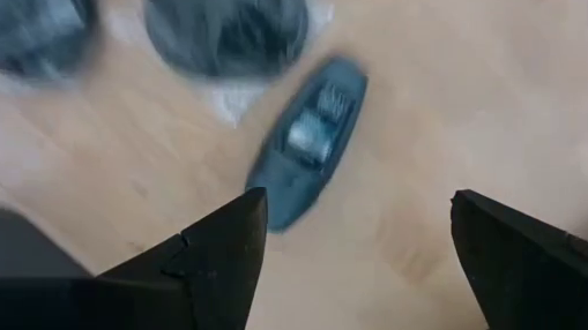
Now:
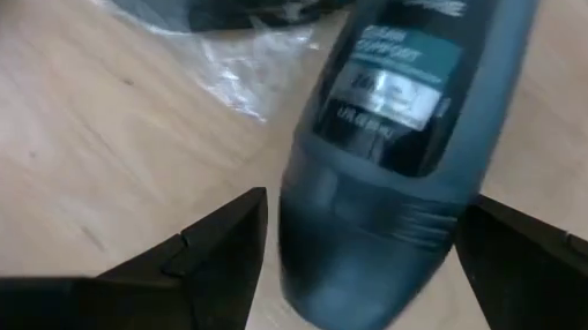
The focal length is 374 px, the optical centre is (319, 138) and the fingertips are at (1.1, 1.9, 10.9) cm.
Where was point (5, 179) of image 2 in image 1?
[85, 162]
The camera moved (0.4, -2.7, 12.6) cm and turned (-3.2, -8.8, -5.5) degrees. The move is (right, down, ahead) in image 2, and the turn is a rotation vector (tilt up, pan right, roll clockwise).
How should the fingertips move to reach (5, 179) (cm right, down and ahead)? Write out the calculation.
Match in image 1: (85, 162)
Lens distortion: small
Corrected for the turn = (85, 162) rotated by (3.2, 8.8, 5.5) degrees = (158, 122)
Parallax in x = 158 − 5 = 153 px
Pixels from centre = 158 − 319 = -161 px
Depth = (focal length × move right − pixels from centre × move ahead) / parallax = (374 × 0.4 − (-161) × 12.6) / 153 = (149.6 − (-2028.6)) / 153 = 2178.2 / 153 = 14.2 cm
Right of the camera ≈ -12.1 cm
Down from the camera ≈ 1.6 cm
Offset = (right, down, depth) − fingertips = (-12.1, 1.6, 14.2) − (1.1, 1.9, 10.9) = (-13.2, -0.3, 3.3) cm
Would closing now pinch that exact spot? no
